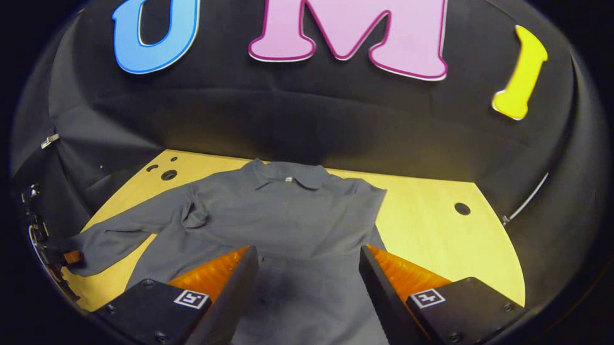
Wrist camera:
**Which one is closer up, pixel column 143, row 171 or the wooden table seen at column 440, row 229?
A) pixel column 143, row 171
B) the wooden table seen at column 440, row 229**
B

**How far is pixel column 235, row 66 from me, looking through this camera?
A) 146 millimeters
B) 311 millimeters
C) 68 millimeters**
B

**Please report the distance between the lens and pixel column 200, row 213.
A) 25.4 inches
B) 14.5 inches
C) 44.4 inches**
B

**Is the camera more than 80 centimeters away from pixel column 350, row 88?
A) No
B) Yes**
A

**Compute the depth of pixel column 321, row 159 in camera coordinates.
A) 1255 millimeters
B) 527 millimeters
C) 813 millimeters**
B

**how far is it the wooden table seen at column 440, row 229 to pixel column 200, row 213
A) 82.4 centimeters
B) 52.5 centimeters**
B

